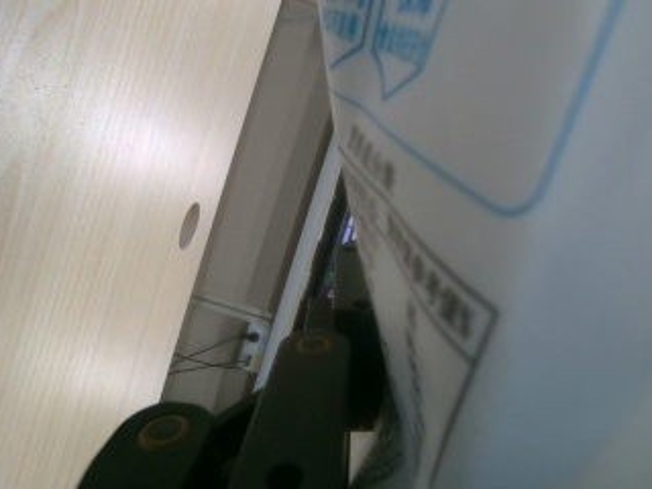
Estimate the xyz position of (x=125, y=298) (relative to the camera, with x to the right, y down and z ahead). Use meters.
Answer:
(-0.160, 0.043, 0.364)

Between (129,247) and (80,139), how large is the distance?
0.121 meters

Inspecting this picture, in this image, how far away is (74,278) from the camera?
0.276 metres

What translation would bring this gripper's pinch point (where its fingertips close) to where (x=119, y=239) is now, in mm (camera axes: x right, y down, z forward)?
(-161, -10, 209)

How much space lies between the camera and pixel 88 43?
0.220 metres

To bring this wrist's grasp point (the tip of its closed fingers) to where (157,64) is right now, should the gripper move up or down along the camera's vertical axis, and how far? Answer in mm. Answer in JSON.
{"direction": "up", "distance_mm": 125}

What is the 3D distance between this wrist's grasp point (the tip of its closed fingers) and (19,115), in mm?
173

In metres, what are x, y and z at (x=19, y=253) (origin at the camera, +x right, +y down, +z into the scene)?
(-0.146, 0.004, 0.219)

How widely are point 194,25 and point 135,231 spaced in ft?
0.521

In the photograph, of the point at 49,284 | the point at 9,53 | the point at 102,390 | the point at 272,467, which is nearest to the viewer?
the point at 272,467

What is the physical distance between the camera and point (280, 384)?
0.073 m

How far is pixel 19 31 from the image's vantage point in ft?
0.582

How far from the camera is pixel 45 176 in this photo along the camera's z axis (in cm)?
22.1

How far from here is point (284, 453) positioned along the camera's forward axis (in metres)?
0.061

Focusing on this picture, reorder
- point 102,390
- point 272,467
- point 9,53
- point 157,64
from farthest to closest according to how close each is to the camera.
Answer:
point 102,390 → point 157,64 → point 9,53 → point 272,467

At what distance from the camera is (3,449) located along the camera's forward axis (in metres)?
0.261

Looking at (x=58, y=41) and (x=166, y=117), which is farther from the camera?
(x=166, y=117)

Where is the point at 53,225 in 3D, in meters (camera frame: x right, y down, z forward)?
(-0.142, -0.010, 0.239)

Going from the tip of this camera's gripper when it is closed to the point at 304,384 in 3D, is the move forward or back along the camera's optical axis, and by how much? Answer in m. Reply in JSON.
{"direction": "back", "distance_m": 0.038}

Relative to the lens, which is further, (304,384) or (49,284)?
(49,284)

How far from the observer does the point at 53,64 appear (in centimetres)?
20.2

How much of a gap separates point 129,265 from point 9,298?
0.431 feet

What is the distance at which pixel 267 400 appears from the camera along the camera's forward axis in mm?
70

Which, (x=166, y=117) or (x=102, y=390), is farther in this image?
(x=102, y=390)

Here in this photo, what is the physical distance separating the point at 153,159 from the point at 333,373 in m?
0.299

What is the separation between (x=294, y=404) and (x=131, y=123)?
26.6cm
